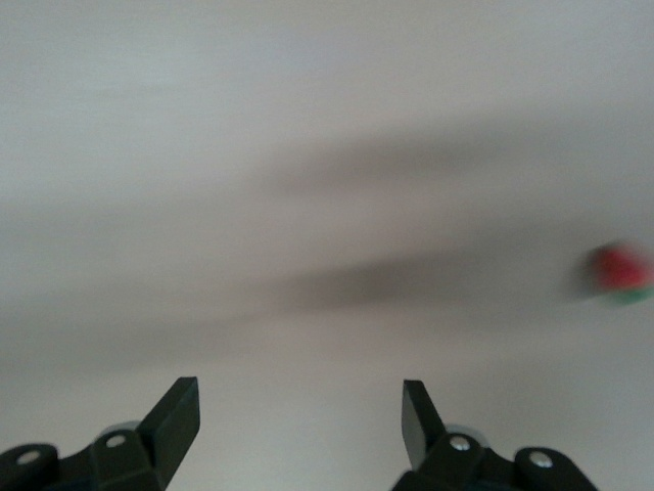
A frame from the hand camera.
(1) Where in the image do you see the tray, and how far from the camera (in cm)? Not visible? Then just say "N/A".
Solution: N/A
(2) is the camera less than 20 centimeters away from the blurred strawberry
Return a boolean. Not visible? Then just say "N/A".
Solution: false
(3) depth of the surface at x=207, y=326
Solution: roughly 28.1 centimeters
